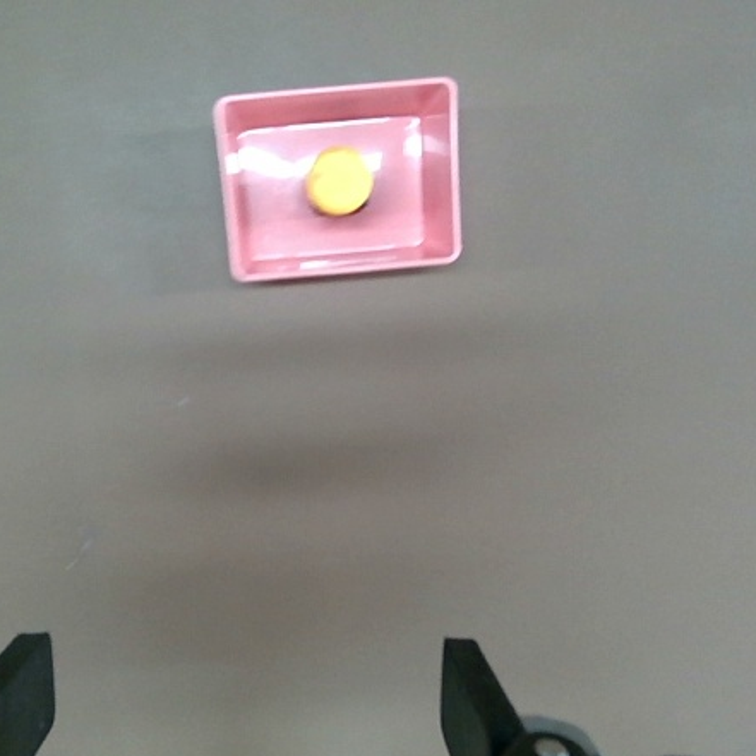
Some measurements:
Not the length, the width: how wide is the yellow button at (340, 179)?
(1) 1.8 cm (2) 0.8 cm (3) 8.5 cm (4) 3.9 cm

4

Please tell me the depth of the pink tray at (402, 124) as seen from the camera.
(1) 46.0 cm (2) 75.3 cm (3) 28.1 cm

1

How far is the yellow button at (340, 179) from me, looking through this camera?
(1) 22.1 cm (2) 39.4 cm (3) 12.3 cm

2

